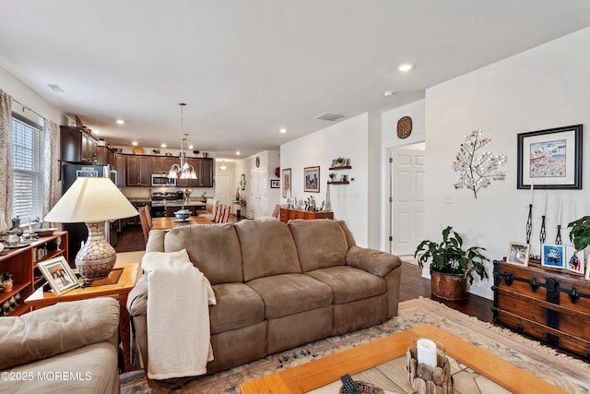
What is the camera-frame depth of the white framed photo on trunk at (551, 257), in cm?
243.2
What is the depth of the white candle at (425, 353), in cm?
115.6
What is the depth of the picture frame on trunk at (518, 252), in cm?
261.5
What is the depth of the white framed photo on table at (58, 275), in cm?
177.7
